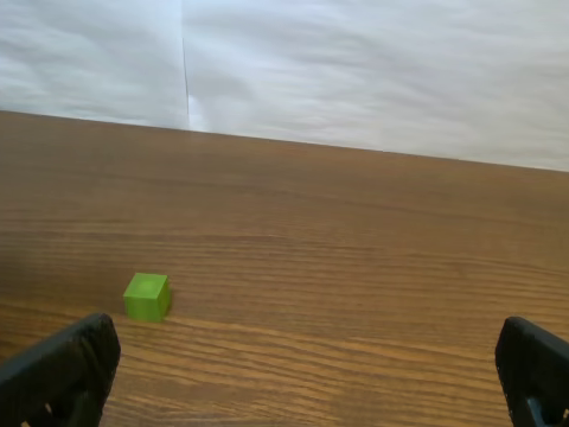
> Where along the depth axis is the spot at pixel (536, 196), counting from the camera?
52.9 cm
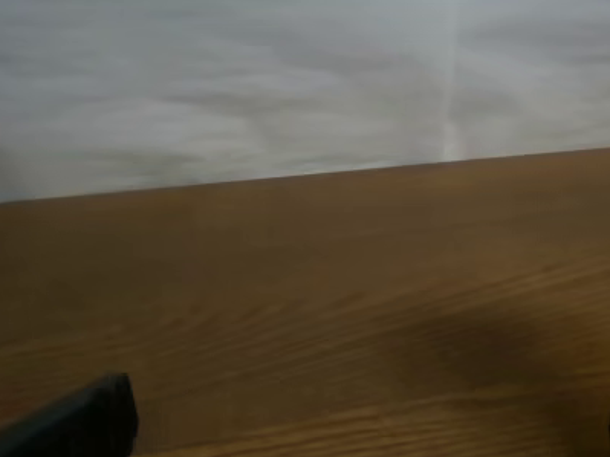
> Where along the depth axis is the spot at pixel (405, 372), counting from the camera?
33.7 cm
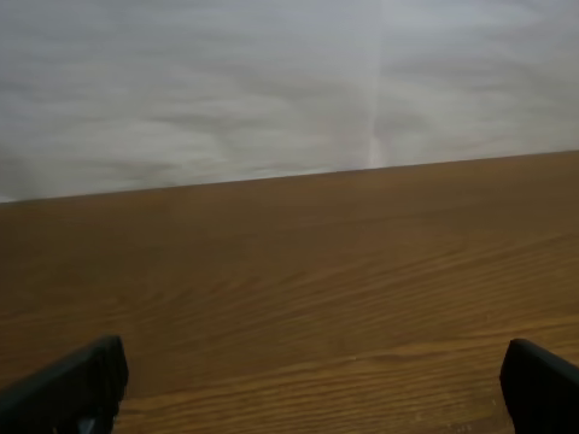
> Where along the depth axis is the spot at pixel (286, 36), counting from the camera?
55.2 cm
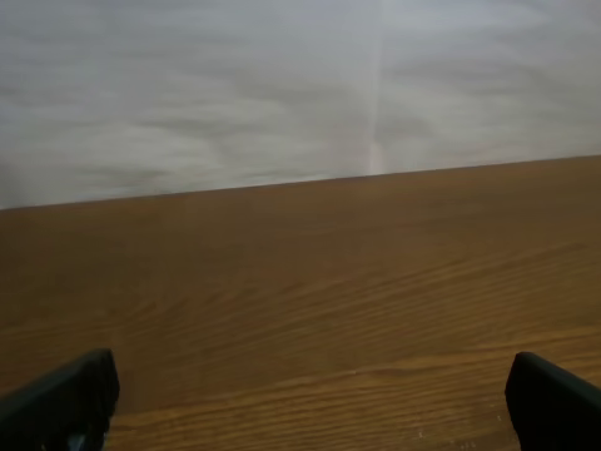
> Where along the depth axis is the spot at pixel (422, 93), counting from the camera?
63.2 cm
